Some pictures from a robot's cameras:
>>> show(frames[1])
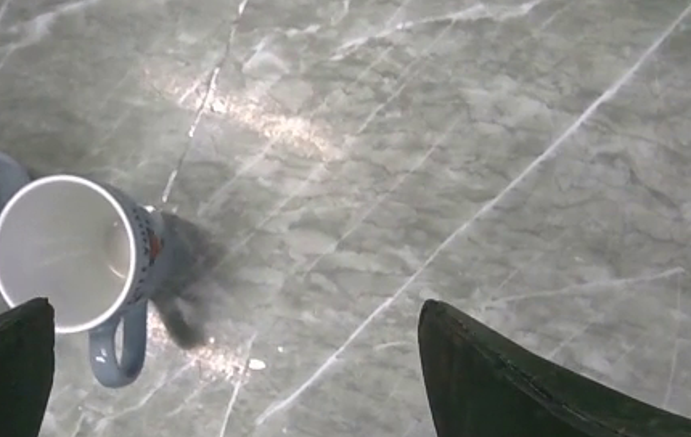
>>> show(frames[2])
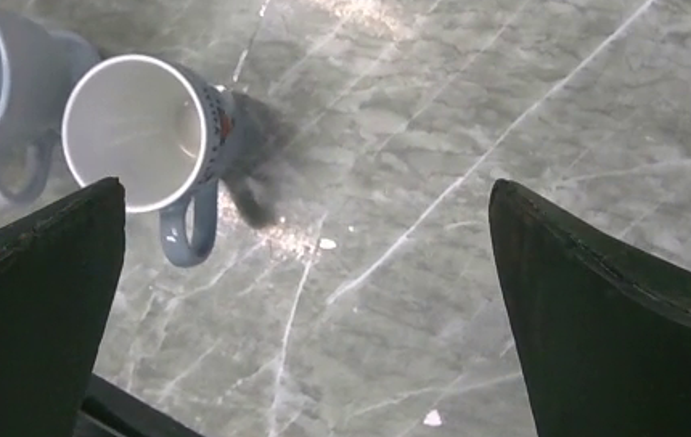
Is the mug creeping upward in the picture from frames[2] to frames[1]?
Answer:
no
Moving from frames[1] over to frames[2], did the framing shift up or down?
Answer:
down
